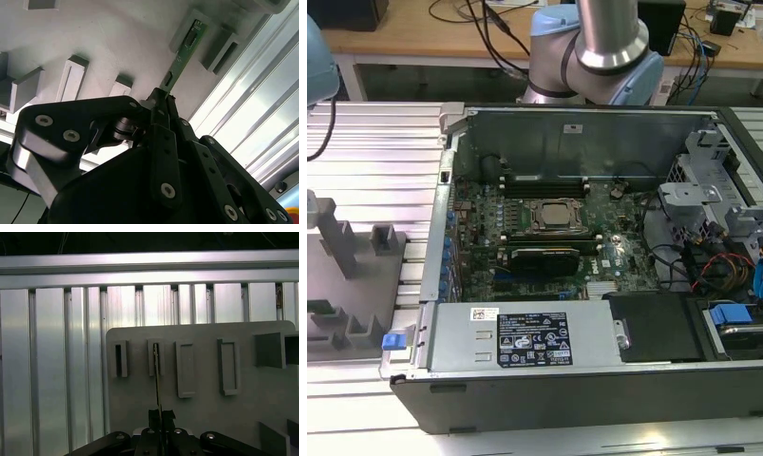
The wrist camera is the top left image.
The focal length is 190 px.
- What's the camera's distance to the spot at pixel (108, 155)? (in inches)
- approx. 10.0 inches
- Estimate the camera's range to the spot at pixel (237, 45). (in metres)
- approx. 0.149 metres
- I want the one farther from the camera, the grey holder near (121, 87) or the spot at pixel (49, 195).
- the grey holder near (121, 87)
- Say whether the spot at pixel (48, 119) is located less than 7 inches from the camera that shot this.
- yes
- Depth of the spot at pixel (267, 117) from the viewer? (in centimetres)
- approx. 22.0 centimetres
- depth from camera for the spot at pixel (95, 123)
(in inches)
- approx. 3.6 inches
